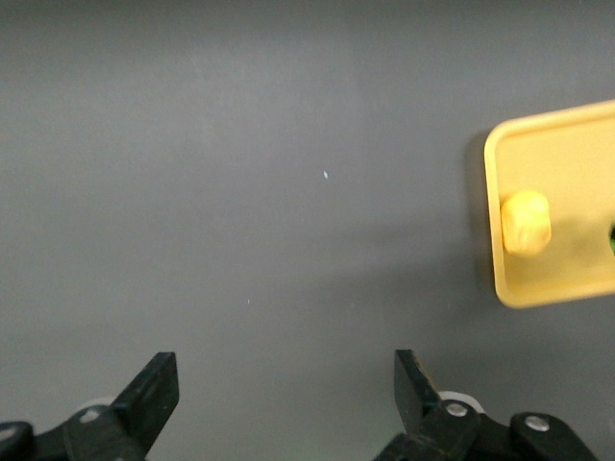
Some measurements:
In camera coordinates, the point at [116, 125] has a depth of 52 cm.
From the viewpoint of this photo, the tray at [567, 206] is 53 cm away.
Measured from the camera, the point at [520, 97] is 50 cm away.
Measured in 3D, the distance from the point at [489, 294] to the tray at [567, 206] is 17 cm.
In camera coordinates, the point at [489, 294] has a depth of 56 cm.
